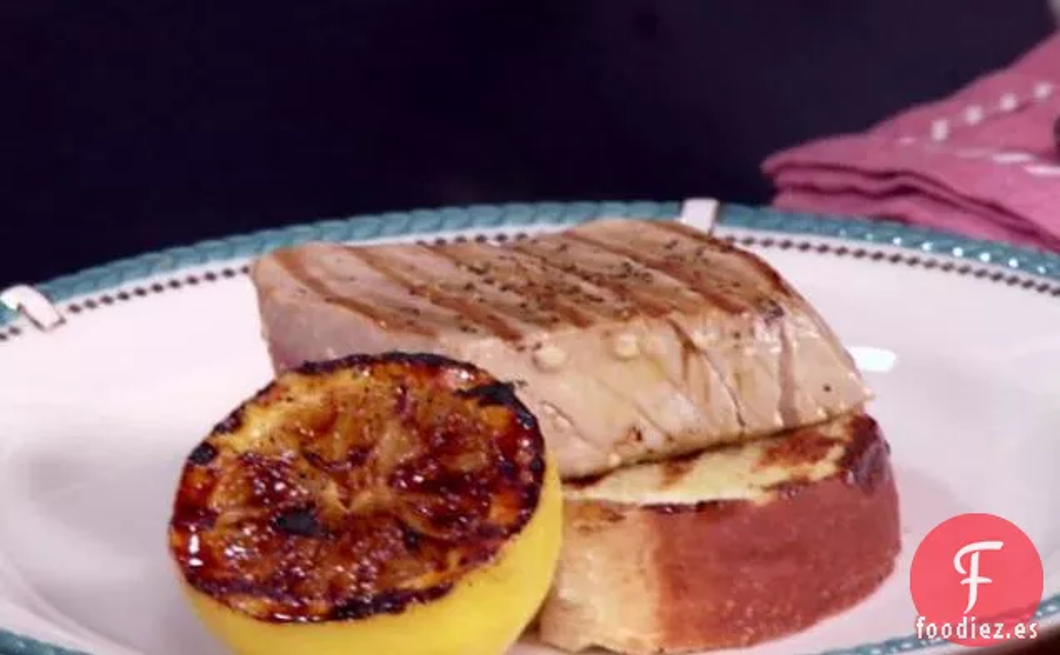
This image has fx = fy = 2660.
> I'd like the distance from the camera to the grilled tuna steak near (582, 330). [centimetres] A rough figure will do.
That's 46 centimetres.
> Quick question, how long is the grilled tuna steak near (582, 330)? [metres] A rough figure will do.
I make the grilled tuna steak near (582, 330) about 0.11 metres.
